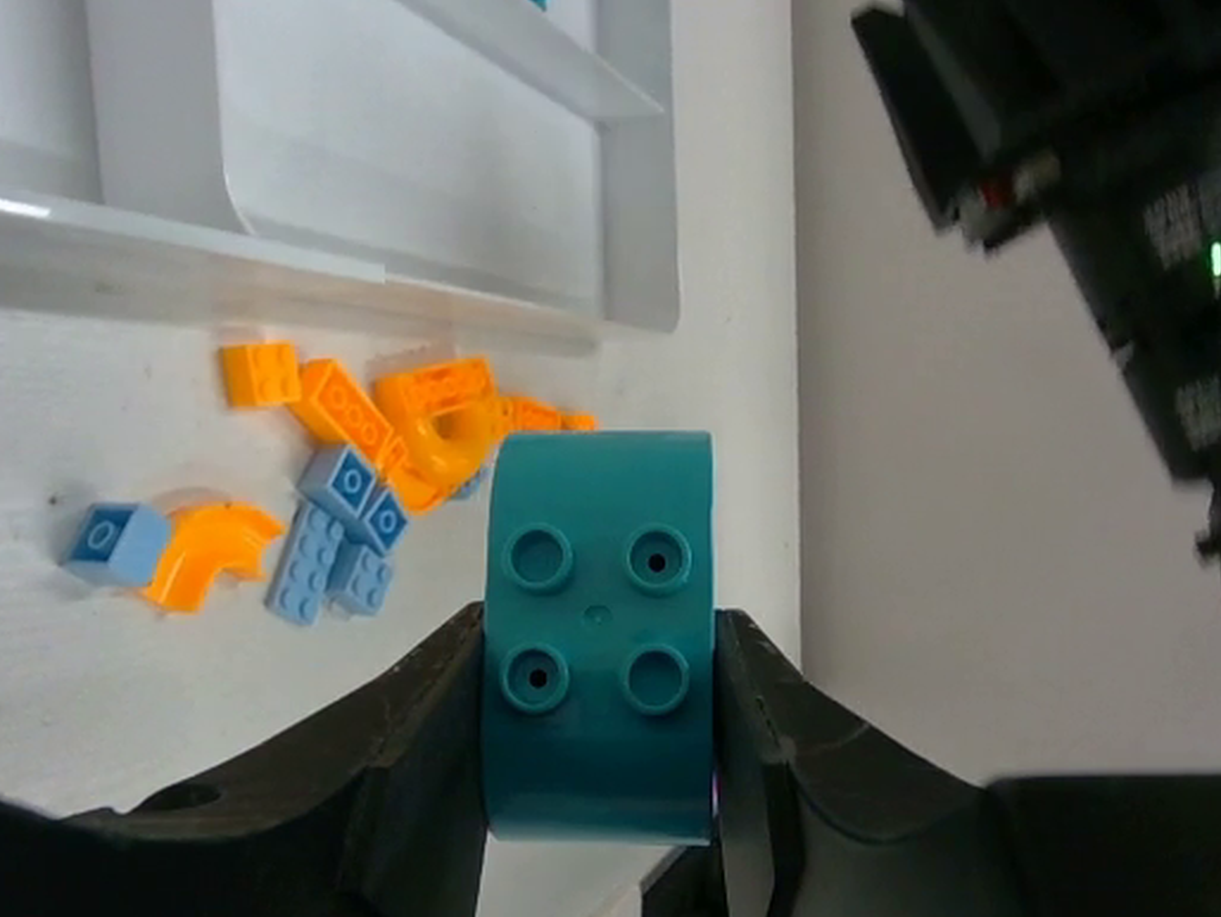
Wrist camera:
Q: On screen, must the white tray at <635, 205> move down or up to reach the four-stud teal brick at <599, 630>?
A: down
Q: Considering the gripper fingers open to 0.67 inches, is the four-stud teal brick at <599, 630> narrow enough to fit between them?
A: nope
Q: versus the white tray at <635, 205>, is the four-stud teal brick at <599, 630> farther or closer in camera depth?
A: closer
